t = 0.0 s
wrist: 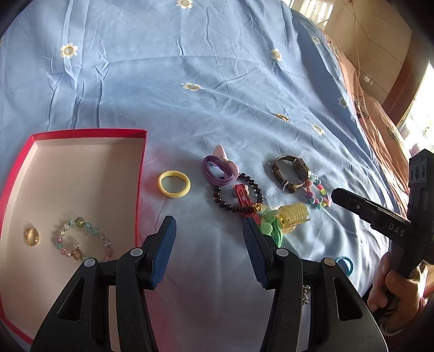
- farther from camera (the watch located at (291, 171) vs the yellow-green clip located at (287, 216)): the watch
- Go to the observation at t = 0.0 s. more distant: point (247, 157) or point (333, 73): point (333, 73)
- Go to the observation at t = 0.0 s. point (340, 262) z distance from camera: 151 mm
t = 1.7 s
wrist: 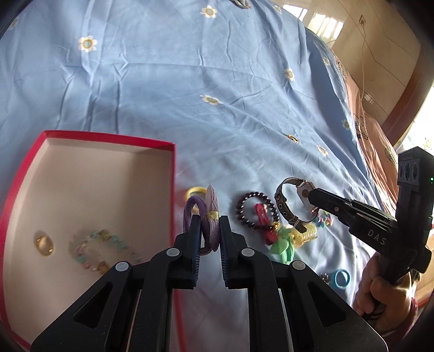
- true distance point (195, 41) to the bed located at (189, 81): 126 mm
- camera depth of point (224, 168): 244 mm
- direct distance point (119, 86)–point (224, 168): 283 mm
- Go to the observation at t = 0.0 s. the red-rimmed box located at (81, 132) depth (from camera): 176 mm
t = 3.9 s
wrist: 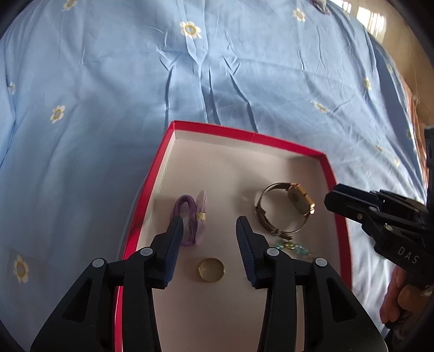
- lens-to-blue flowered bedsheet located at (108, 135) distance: 217 mm
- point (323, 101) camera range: 307 mm
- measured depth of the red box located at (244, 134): 190 mm
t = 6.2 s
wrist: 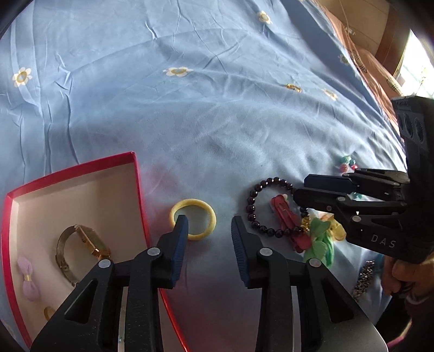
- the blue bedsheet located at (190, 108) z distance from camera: 182 mm
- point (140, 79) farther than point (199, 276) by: 107 mm
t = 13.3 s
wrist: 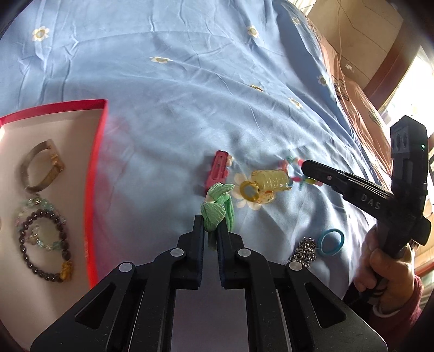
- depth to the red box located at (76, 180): 121 mm
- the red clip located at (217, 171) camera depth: 167 mm
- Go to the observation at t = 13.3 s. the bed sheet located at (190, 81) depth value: 249 mm
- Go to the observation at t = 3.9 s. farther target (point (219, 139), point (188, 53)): point (188, 53)
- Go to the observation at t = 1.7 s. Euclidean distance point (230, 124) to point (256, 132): 56 mm
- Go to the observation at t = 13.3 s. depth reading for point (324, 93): 453 mm
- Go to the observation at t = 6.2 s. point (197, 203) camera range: 143 mm
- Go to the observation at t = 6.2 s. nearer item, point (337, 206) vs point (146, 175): point (337, 206)
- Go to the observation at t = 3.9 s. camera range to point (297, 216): 162 mm
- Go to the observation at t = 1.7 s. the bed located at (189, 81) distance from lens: 344 mm
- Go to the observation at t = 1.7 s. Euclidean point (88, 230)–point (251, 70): 513 mm
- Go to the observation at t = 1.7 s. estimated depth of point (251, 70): 397 mm
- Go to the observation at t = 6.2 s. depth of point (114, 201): 137 mm
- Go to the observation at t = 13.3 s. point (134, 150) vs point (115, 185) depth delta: 27 mm
